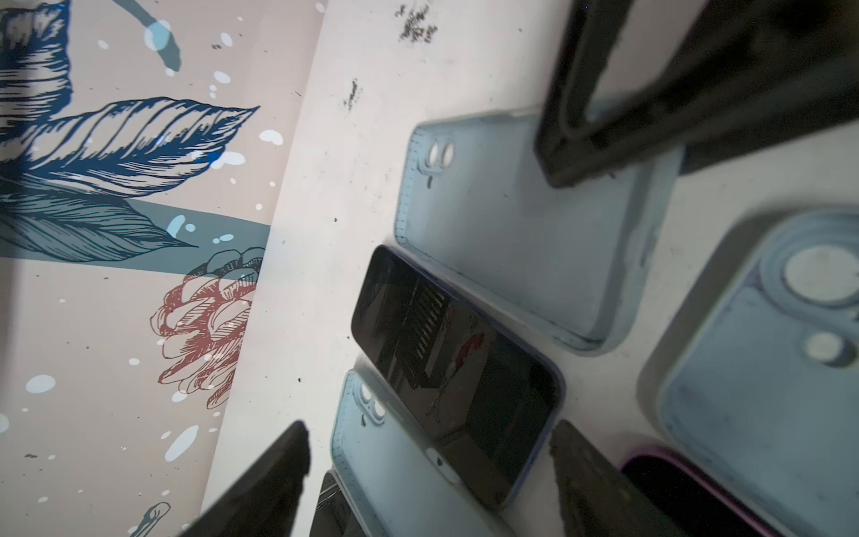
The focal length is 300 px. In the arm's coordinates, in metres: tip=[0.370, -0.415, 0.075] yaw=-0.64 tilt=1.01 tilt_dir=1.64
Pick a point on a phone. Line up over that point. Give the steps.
Phone: at (475, 385)
Spot straight below the gripper: (518, 407)
Gap right in the picture ≈ -0.023 m
Gap up in the picture ≈ 0.008 m
Picture right, in the arm's axes = (cos(yaw), sin(yaw)) = (cos(-0.64), sin(-0.64)) = (0.802, -0.597)
Picture up, in the arm's axes = (-sin(yaw), cos(yaw)) = (0.597, 0.802)
Move = gap right × picture right + gap up × picture up = -0.023 × (0.802, -0.597) + 0.008 × (0.597, 0.802) = (-0.014, 0.020) m
Target = tip + move = (0.370, -0.415) + (-0.014, 0.020) = (0.356, -0.395) m
Length of the move = √((-0.014)² + 0.020²) = 0.024 m
Lined up already (within 0.02 m)? 0.024 ≥ 0.02, so no
